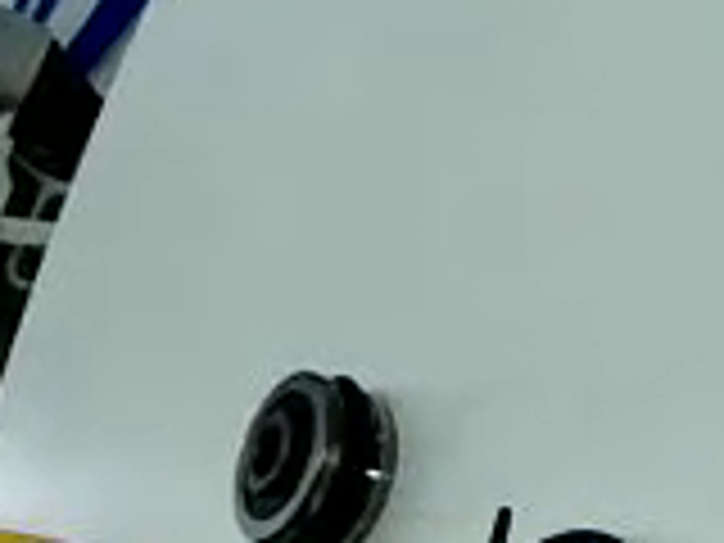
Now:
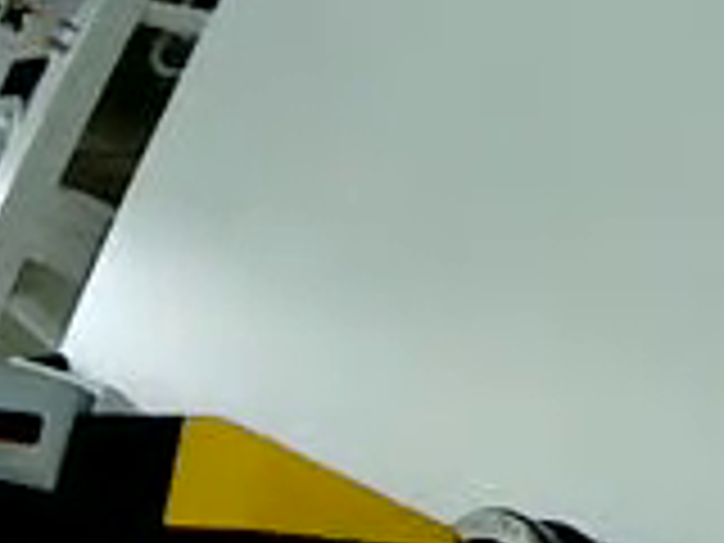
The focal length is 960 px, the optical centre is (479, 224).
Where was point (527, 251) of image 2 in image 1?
[303, 267]
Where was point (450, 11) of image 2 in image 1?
[247, 137]
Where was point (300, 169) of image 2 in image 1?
[149, 282]
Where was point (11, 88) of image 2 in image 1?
out of view
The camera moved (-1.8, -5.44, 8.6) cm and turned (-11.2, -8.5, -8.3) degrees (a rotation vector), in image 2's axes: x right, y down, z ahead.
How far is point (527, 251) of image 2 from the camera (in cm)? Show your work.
Same point in image 1: (303, 267)
Lens distortion: small
Without the rotation = (303, 267) rotated by (11.2, 8.5, 8.3) degrees = (455, 64)
Shift in y = 64 - 251 = -187 px
Pixels from centre = 64 - 224 = -160 px
Depth = (focal length * move down - pixels from centre * move ahead) / shift = (960 * (-5.44) - (-160) * 8.6) / (-187) = (-5222.4 - (-1376)) / (-187) = -3846.4 / (-187) = 20.6 cm
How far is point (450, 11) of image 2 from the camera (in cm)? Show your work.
Same point in image 1: (247, 137)
Lens distortion: small
Without the rotation = (247, 137) rotated by (11.2, 8.5, 8.3) degrees = (416, -77)
Shift in y = -77 - 11 = -88 px
Pixels from centre = -77 - 224 = -301 px
Depth = (focal length * move down - pixels from centre * move ahead) / shift = (960 * (-5.44) - (-301) * 8.6) / (-88) = (-5222.4 - (-2588.6)) / (-88) = -2633.8 / (-88) = 29.9 cm
